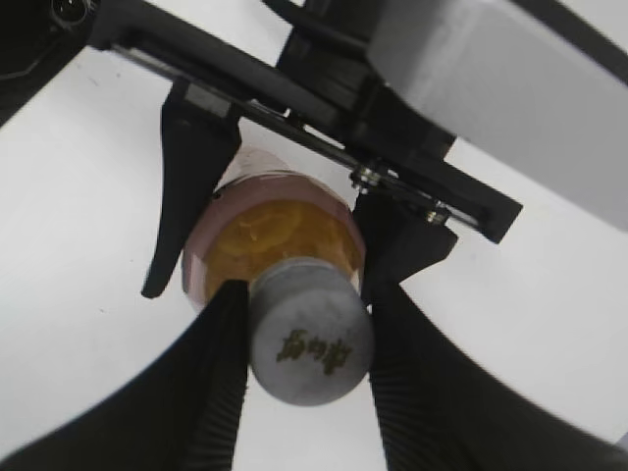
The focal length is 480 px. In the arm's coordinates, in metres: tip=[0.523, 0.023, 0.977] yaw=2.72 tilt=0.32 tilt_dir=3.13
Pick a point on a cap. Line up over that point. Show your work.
Cap: pixel (311, 343)
Spot straight below the gripper: (311, 318)
Gap right in the picture ≈ -0.004 m
Gap up in the picture ≈ 0.000 m
Picture right, in the arm's axes = (cos(yaw), sin(yaw)) = (cos(2.72), sin(2.72)) = (-0.912, 0.409)
Picture up, in the arm's axes = (-sin(yaw), cos(yaw)) = (-0.409, -0.912)
Move = gap right × picture right + gap up × picture up = -0.004 × (-0.912, 0.409) + 0.000 × (-0.409, -0.912) = (0.004, -0.002) m
Goal = tip + move = (0.523, 0.023) + (0.004, -0.002) = (0.527, 0.021) m
Length of the move = √(0.004² + (-0.002)²) = 0.004 m
Lined up before moving (within 0.02 m)? 0.004 < 0.02, so yes
